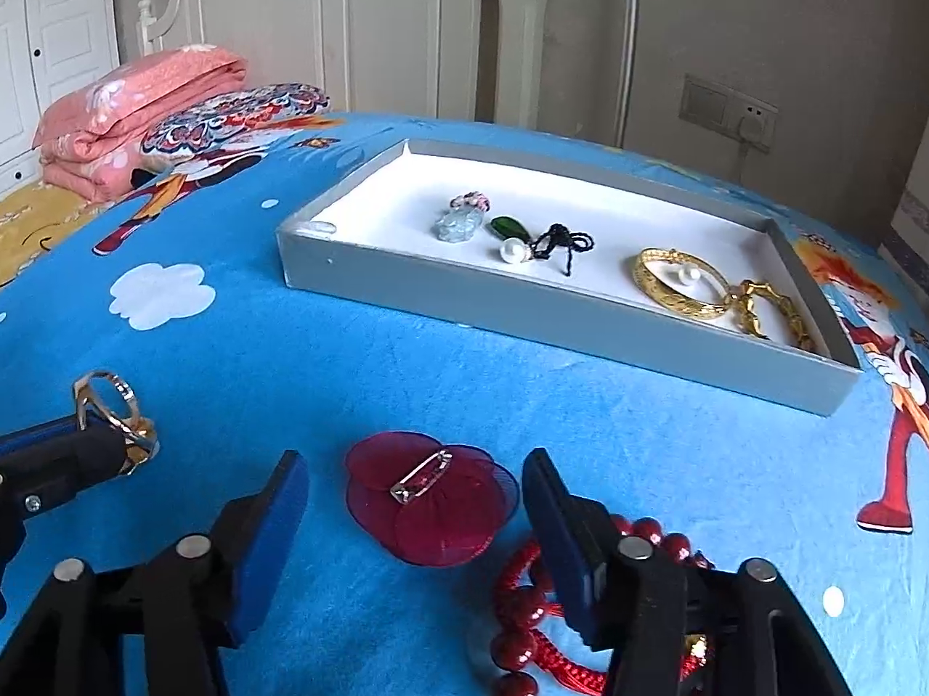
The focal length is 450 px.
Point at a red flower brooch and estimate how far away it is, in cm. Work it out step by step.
Location: (435, 510)
Opposite edges: (345, 481), (507, 522)
Span in the image = √((507 − 345)² + (522 − 481)²) = 167 px
True span ≈ 4.5 cm
Depth = focal length × true span ÷ span in the image = 450 × 4.5 ÷ 167 = 12.1 cm
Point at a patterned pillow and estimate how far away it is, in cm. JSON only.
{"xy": [239, 122], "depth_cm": 62.7}
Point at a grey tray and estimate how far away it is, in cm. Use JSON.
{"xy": [558, 321], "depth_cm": 18.0}
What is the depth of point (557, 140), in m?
0.429
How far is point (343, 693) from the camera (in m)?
0.092
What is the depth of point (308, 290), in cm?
22.1
